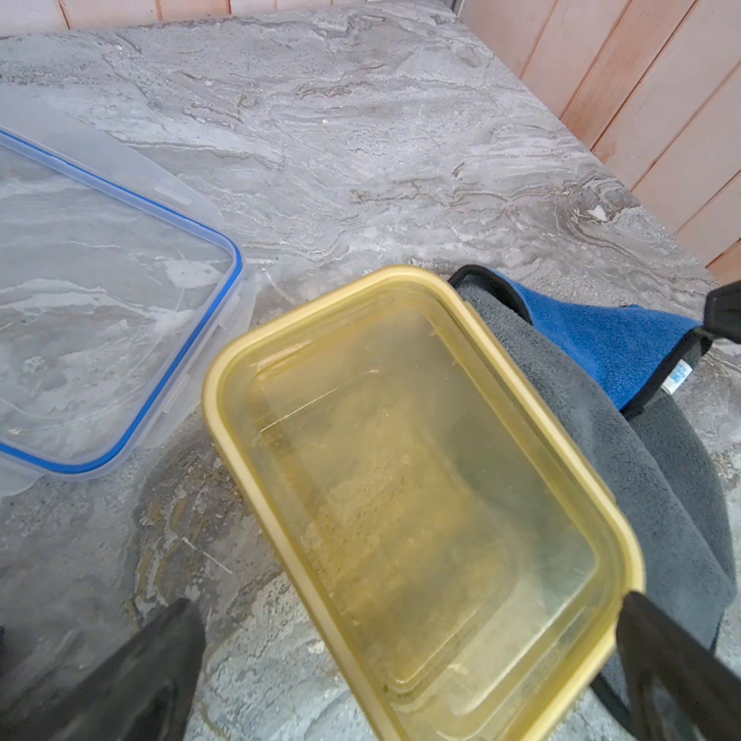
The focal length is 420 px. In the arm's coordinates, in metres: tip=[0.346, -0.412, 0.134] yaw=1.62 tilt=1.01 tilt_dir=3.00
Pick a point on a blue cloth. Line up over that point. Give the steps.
Blue cloth: pixel (621, 341)
Spot straight below the gripper: (340, 623)
Gap right in the picture ≈ 0.167 m
Gap up in the picture ≈ 0.151 m
Picture right, in the arm's axes = (cos(yaw), sin(yaw)) = (cos(1.62), sin(1.62)) = (-0.049, 0.999)
Picture up, in the arm's axes = (-sin(yaw), cos(yaw)) = (-0.999, -0.049)
Move = gap right × picture right + gap up × picture up = 0.167 × (-0.049, 0.999) + 0.151 × (-0.999, -0.049) = (-0.159, 0.159) m
Goal = tip + move = (0.346, -0.412) + (-0.159, 0.159) = (0.187, -0.253) m
Distance to move = √((-0.159)² + 0.159²) = 0.225 m
Already lined up (within 0.02 m)? 0.225 ≥ 0.02, so no
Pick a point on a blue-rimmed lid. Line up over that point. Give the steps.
Blue-rimmed lid: pixel (28, 294)
Spot straight below the gripper: (340, 623)
Gap right in the picture ≈ -0.172 m
Gap up in the picture ≈ 0.139 m
Picture right, in the arm's axes = (cos(yaw), sin(yaw)) = (cos(1.62), sin(1.62)) = (-0.049, 0.999)
Picture up, in the arm's axes = (-sin(yaw), cos(yaw)) = (-0.999, -0.049)
Move = gap right × picture right + gap up × picture up = -0.172 × (-0.049, 0.999) + 0.139 × (-0.999, -0.049) = (-0.130, -0.179) m
Goal = tip + move = (0.346, -0.412) + (-0.130, -0.179) = (0.216, -0.591) m
Distance to move = √((-0.130)² + (-0.179)²) = 0.221 m
Already lined up (within 0.02 m)? 0.221 ≥ 0.02, so no
